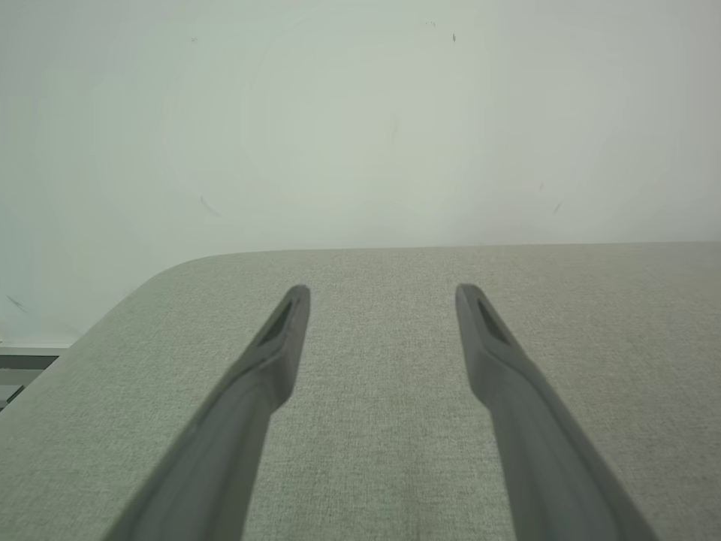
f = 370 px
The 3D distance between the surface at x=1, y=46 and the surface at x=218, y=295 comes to 57 centimetres.
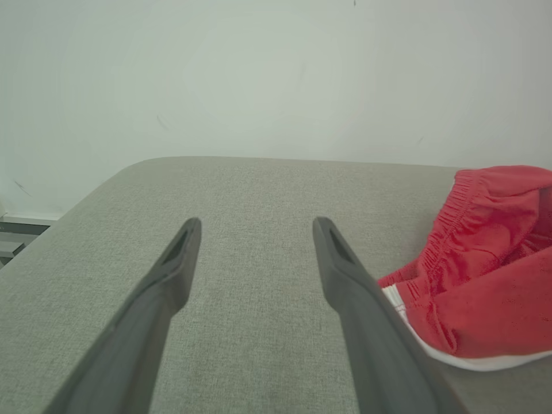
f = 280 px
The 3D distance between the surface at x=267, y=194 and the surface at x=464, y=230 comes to 22 centimetres.
